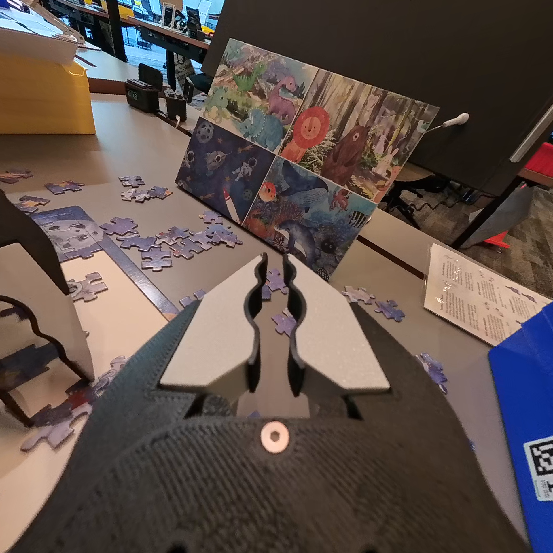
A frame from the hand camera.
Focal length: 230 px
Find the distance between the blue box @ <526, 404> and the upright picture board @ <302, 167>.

Somewhere around 33.7 cm.

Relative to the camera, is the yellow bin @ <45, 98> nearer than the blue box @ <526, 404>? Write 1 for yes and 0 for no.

0

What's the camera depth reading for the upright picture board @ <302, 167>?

Close to 30.7 cm.

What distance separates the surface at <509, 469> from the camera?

19.6 cm.

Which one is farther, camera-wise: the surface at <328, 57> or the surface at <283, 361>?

The surface at <328, 57> is the more distant one.

